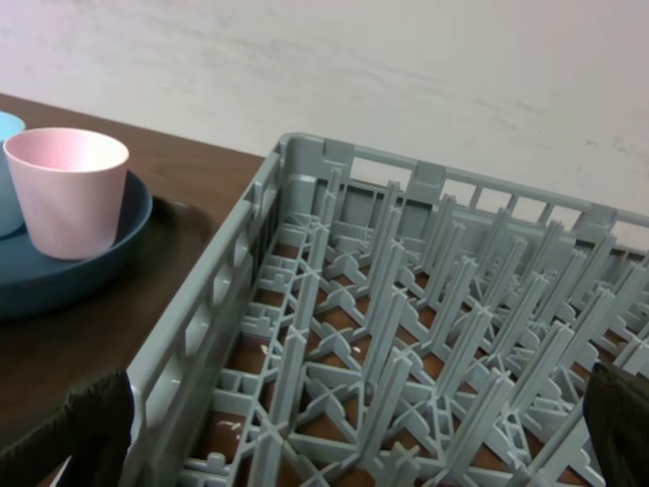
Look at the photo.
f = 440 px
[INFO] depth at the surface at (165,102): 61 cm
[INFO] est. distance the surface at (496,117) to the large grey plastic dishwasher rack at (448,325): 34 cm
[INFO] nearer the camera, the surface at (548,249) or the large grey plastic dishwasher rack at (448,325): The large grey plastic dishwasher rack at (448,325)
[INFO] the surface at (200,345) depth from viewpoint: 22 cm
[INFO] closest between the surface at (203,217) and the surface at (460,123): The surface at (203,217)
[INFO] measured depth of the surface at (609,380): 8 cm
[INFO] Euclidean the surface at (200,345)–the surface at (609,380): 19 cm
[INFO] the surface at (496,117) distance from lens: 55 cm
